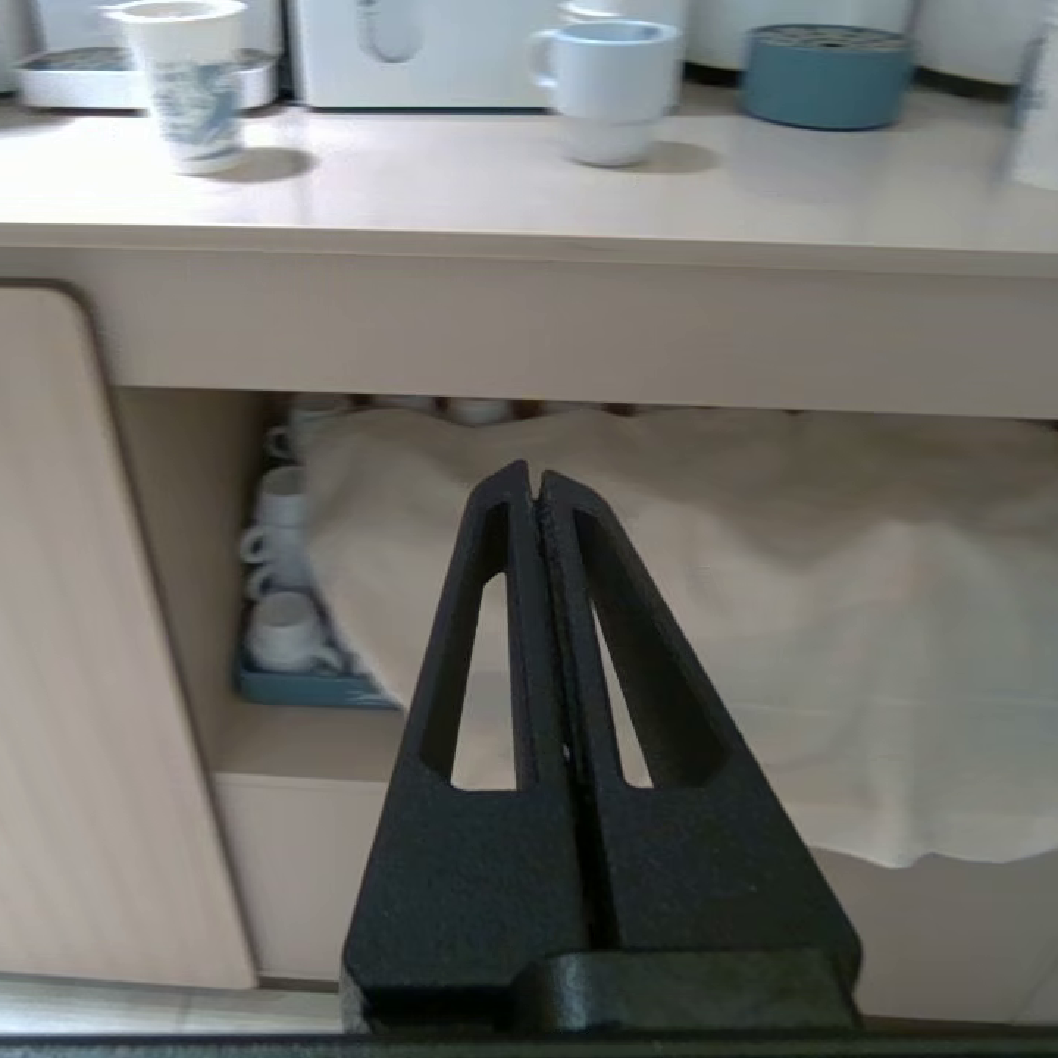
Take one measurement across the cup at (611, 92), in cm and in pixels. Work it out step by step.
Physical span: about 7.9 cm
Edges: (547, 92), (675, 92)
Span in pixels = 675 - 547 = 128 px
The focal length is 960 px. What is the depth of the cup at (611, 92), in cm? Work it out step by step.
Distance = focal length * physical span / span in pixels = 960 * 7.9 / 128 = 59.2 cm
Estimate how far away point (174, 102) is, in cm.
56.5
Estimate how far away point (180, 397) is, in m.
0.723
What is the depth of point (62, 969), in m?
1.050
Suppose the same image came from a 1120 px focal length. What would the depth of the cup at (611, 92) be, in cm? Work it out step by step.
Distance = focal length * physical span / span in pixels = 1120 * 7.9 / 128 = 69.1 cm
